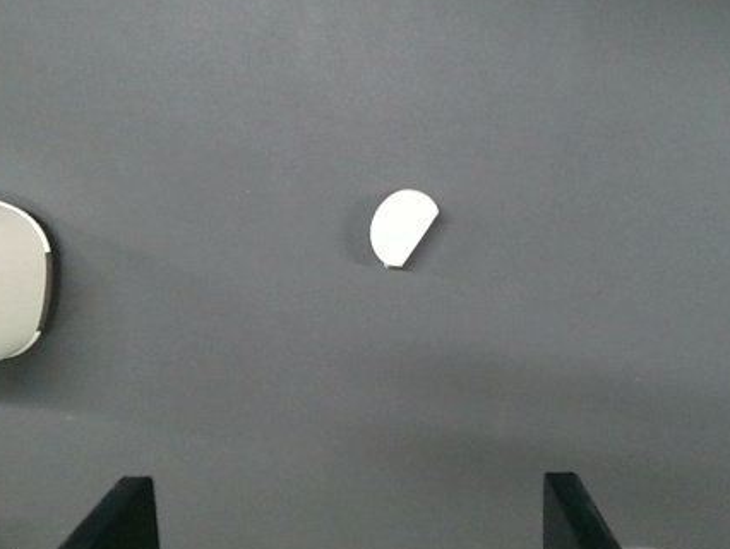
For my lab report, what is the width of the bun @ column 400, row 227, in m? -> 0.044 metres.
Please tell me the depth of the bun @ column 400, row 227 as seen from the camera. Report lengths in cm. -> 53.0 centimetres.
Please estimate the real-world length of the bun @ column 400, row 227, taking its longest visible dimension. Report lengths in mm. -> 65 millimetres.
